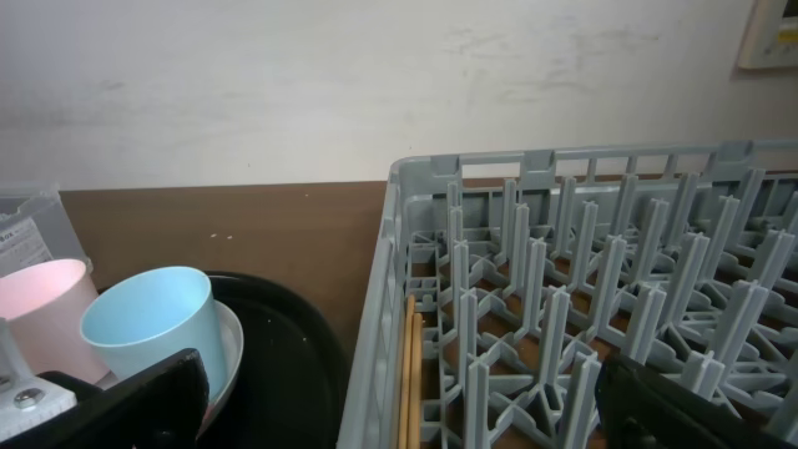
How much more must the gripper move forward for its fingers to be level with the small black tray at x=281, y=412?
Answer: 13.0 cm
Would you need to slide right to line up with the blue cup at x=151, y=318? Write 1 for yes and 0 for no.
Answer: 0
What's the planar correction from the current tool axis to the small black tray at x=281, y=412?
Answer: Left by 8.1 cm / down by 16.7 cm
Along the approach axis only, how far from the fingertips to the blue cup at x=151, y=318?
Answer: 15.8 cm
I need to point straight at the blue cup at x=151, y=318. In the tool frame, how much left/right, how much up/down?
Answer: Left by 17.4 cm / down by 10.9 cm
